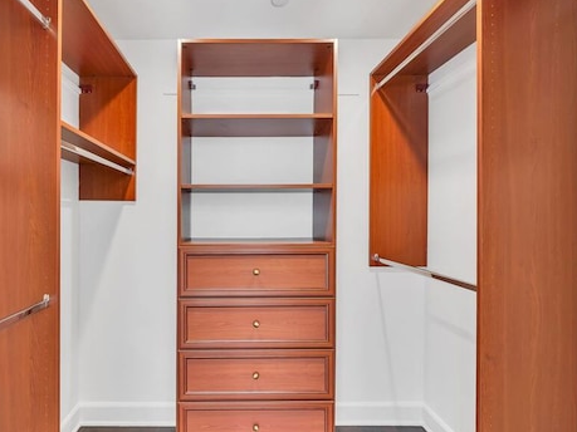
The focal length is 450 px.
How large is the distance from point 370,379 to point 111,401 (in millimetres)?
1494

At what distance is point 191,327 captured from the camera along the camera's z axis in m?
2.02

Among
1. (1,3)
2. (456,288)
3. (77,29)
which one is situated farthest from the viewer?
(456,288)

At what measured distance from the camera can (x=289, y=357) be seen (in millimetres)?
2053

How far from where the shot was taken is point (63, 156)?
198 centimetres

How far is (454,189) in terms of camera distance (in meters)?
2.25

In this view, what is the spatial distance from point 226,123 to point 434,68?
3.57 ft

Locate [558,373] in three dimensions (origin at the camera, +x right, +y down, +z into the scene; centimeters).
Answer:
(83, 49, 144)

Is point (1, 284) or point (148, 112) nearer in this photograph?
point (1, 284)

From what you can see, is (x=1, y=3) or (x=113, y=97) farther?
(x=113, y=97)

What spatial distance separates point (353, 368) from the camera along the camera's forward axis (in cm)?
262

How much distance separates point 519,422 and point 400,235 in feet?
3.97

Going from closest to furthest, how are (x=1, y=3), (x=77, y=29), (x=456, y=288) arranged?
(x=1, y=3) < (x=77, y=29) < (x=456, y=288)

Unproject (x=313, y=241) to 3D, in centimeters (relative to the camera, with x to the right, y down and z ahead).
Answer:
(12, 13, 229)

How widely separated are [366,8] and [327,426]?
1992 mm

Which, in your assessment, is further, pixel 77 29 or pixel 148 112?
pixel 148 112

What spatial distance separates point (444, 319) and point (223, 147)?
152 centimetres

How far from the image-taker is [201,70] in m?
2.43

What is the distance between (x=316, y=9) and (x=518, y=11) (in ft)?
3.37

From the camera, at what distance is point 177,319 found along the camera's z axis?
6.61 feet

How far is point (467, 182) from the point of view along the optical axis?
2.13 m

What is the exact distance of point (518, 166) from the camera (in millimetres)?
1441

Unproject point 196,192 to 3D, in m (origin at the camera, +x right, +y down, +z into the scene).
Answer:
(-0.52, -0.13, 2.53)
